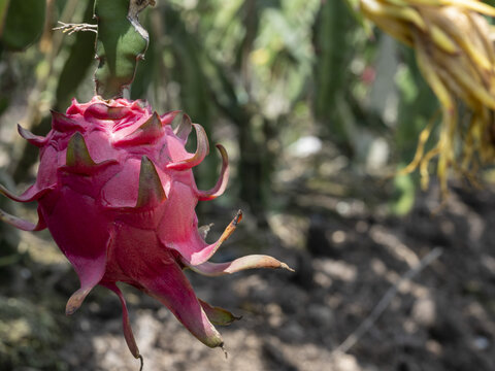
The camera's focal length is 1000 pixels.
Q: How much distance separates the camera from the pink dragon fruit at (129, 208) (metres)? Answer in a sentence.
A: Looking through the camera, the pink dragon fruit at (129, 208) is about 0.500m away.
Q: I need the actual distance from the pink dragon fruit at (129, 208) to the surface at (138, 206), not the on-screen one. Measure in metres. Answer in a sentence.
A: The 3D distance between the pink dragon fruit at (129, 208) and the surface at (138, 206) comes to 0.006m.
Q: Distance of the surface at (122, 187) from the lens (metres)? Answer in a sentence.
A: In camera coordinates, the surface at (122, 187) has a depth of 0.506m.
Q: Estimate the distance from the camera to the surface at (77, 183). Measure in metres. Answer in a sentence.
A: Along the camera's viewing axis, the surface at (77, 183) is 0.510m out.
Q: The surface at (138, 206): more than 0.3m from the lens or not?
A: Yes.
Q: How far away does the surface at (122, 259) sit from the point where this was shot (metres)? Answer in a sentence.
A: Measured from the camera, the surface at (122, 259) is 0.511m away.
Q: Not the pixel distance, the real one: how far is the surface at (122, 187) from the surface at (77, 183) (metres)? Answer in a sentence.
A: The direct distance between the surface at (122, 187) and the surface at (77, 183) works out to 0.023m.
